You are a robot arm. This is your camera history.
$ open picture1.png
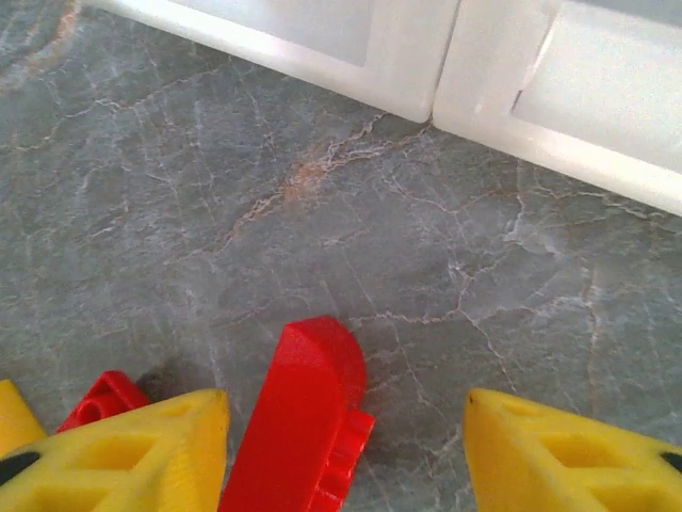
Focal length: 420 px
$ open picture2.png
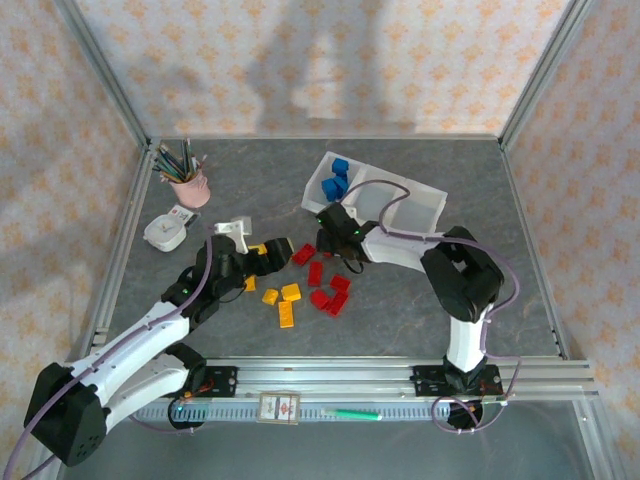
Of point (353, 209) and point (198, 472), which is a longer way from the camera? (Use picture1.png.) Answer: Of point (353, 209) and point (198, 472), the camera is farther from point (353, 209).
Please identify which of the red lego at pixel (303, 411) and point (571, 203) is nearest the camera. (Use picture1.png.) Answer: From the camera's viewpoint, the closer of the red lego at pixel (303, 411) and point (571, 203) is the red lego at pixel (303, 411).
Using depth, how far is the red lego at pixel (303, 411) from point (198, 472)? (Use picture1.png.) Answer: In the real scene, the red lego at pixel (303, 411) and point (198, 472) are separated by 2.3 centimetres, point to point.
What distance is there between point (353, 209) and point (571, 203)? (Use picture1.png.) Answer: Between point (353, 209) and point (571, 203), the distance is 5.9 centimetres.
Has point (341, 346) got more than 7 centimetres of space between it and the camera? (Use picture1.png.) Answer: yes
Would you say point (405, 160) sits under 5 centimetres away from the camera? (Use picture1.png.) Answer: no
